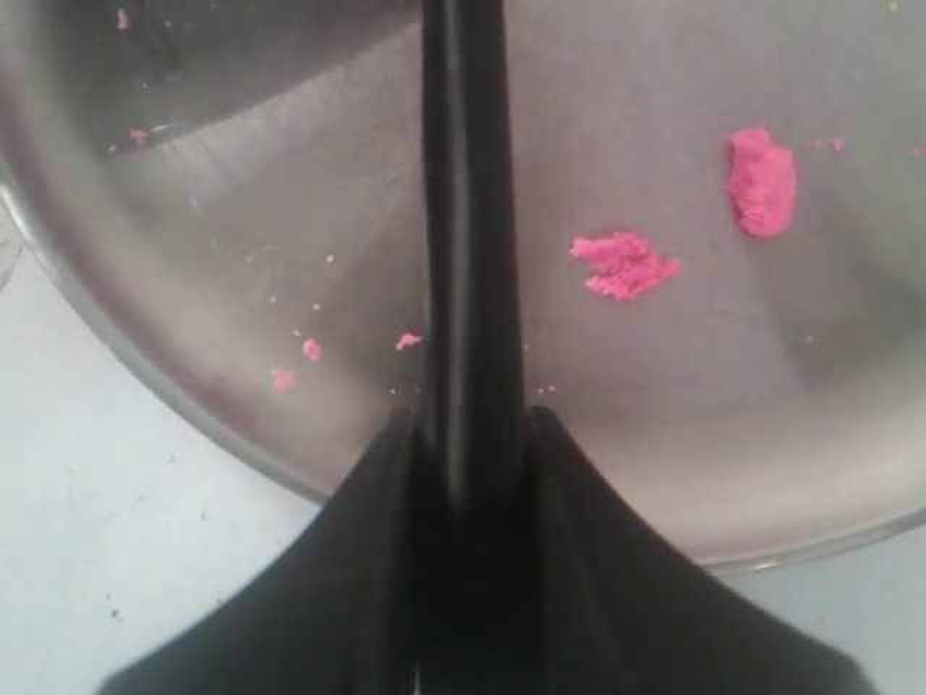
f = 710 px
Q1. How far into the scene is the pink dough at column 763, row 177, counting from the camera in cm? Digits only.
A1. 14.2

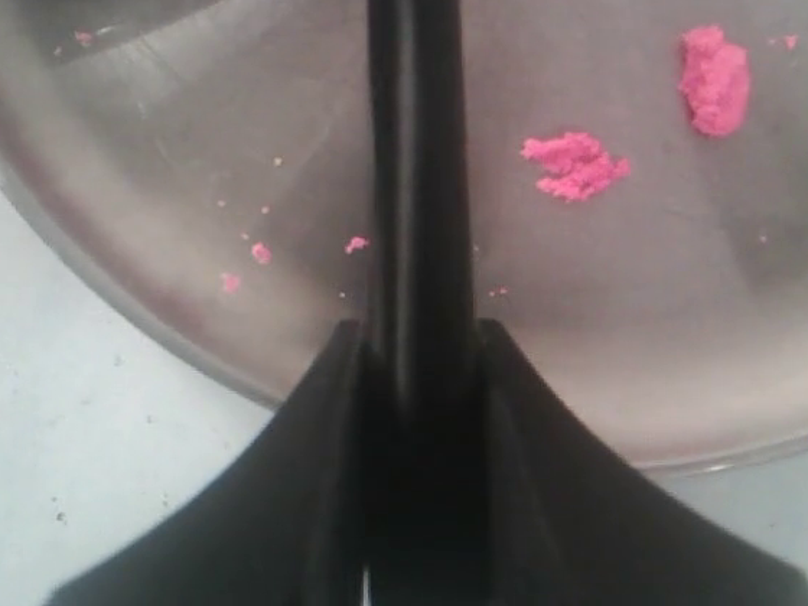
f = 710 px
Q2. How far into the scene is the pink dough at column 717, row 75, counting from the camera in cm? Digits only.
A2. 14.0

